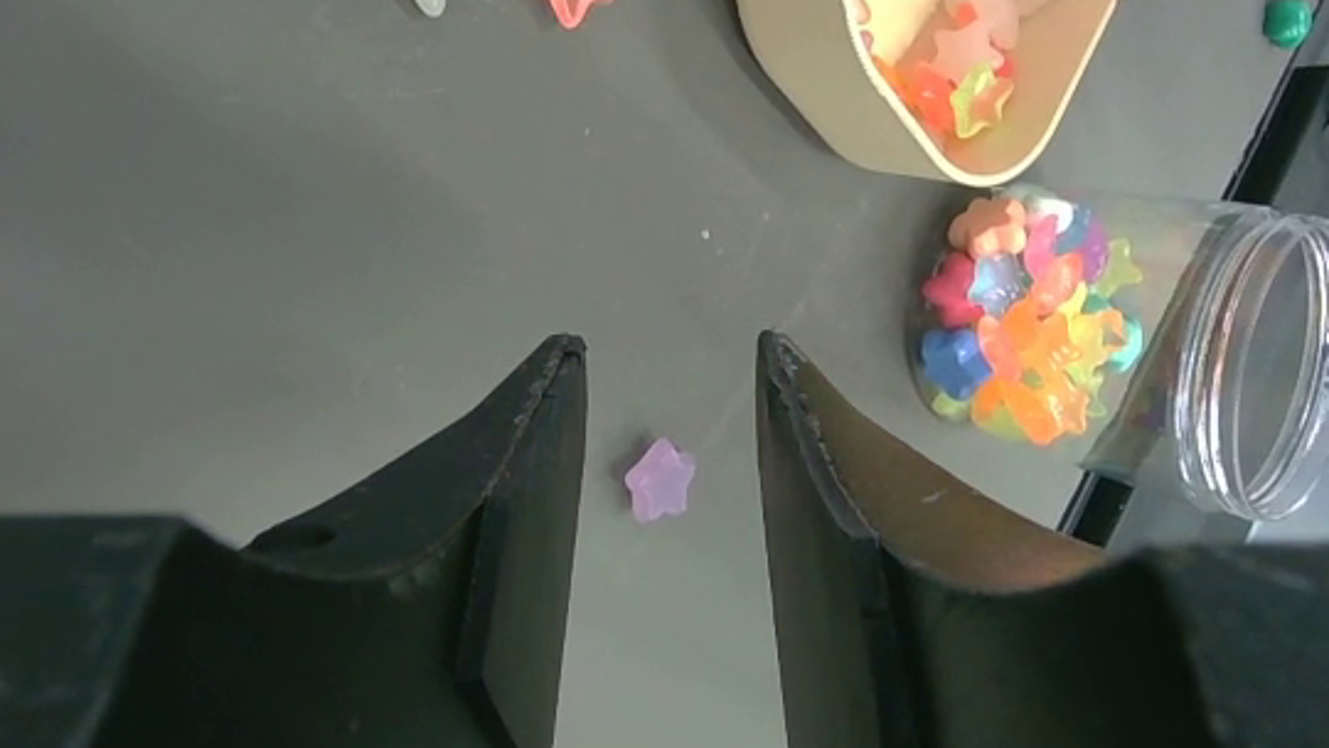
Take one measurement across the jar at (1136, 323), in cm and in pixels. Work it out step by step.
Real span ≈ 7.9 cm
Edges: (1108, 473), (1160, 200)
Span in pixels = sqrt((1160 - 1108)^2 + (473 - 200)^2) = 278 px
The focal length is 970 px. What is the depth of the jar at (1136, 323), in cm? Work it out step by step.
Distance from the camera = focal length * real span / span in pixels = 970 * 7.9 / 278 = 27.6 cm
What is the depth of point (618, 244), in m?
0.234
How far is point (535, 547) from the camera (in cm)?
9.1
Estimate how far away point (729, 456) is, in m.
0.266
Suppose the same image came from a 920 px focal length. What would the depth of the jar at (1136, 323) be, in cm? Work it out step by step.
Distance from the camera = focal length * real span / span in pixels = 920 * 7.9 / 278 = 26.1 cm
